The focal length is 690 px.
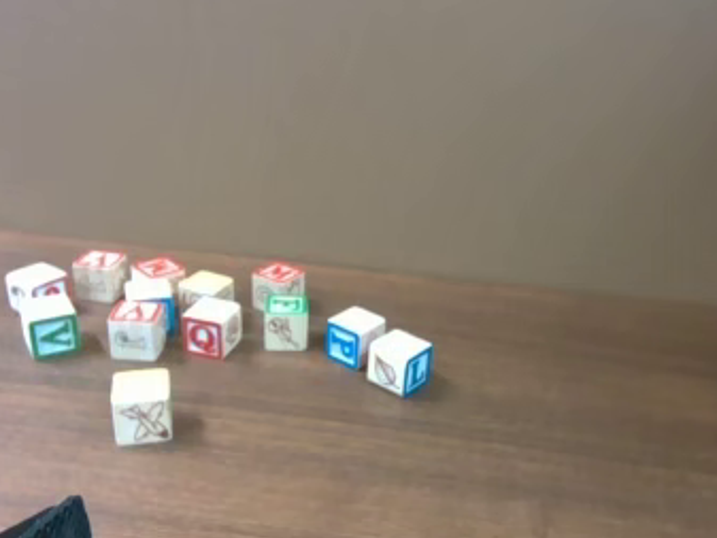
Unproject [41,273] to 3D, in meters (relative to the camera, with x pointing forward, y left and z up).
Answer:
(0.527, 0.230, -0.004)

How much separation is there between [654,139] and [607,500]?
0.329m

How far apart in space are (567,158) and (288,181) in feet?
0.801

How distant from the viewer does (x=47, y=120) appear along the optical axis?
0.628m

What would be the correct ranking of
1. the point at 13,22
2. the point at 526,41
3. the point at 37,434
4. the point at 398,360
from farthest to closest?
the point at 13,22
the point at 526,41
the point at 398,360
the point at 37,434

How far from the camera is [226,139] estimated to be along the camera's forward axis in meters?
0.614

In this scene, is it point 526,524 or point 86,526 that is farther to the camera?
point 526,524

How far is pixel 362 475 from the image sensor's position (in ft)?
1.249

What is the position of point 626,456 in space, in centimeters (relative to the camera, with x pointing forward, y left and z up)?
(40.7, -16.5, -11.5)

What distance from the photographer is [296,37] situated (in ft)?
1.874

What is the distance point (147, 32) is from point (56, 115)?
115 millimetres

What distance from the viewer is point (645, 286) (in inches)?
24.37

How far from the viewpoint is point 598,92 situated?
55.7cm

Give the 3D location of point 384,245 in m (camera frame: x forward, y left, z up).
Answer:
(0.636, -0.025, 0.021)

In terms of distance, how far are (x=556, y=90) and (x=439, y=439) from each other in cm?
31.2

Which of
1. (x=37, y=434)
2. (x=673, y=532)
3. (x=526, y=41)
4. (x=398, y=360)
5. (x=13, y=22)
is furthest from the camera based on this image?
(x=13, y=22)

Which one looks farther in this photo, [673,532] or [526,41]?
[526,41]

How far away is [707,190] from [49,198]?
589 mm

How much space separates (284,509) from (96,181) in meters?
0.405

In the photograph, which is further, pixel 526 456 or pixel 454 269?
pixel 454 269

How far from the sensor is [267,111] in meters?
0.600

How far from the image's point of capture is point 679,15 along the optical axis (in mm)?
525

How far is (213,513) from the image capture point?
34.9cm
